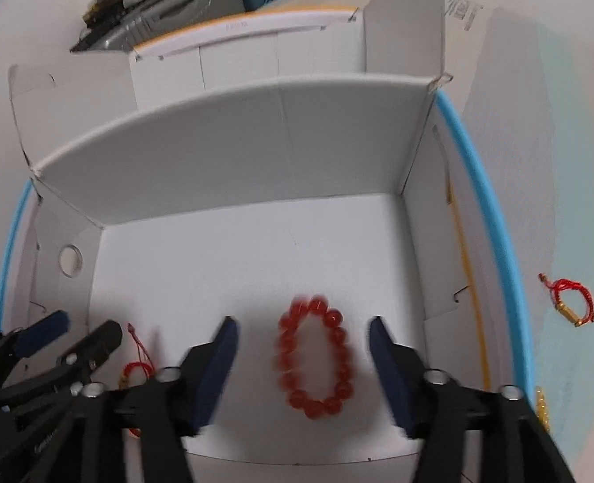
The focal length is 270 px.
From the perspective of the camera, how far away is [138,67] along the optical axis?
296 mm

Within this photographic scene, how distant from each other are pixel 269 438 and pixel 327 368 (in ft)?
0.24

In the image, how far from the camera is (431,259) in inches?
6.70

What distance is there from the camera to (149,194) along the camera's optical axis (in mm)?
218

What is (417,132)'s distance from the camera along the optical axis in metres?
0.16

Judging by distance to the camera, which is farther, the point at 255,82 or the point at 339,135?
the point at 339,135

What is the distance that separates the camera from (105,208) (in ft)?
0.75

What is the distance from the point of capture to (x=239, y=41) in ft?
0.95

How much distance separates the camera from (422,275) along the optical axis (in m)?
0.19

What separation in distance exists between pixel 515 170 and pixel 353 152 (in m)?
0.22

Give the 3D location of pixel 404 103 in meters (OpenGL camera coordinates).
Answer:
(0.065, 0.085, -0.143)

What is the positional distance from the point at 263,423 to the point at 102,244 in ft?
0.81

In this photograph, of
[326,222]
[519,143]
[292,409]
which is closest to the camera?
[292,409]

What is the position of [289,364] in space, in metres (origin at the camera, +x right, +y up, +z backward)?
(-0.006, -0.089, -0.184)

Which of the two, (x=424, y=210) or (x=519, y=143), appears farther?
(x=519, y=143)

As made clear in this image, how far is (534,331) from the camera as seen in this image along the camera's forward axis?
0.16 meters

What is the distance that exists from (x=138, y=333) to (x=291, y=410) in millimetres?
149

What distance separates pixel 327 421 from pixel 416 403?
0.13 metres

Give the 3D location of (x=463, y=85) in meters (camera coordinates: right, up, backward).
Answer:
(0.253, 0.246, -0.311)

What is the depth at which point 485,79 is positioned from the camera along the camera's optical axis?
31.9 cm

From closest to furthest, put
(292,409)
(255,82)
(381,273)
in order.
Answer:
(255,82) → (292,409) → (381,273)

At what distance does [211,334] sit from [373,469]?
167mm

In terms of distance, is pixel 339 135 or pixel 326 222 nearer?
pixel 339 135
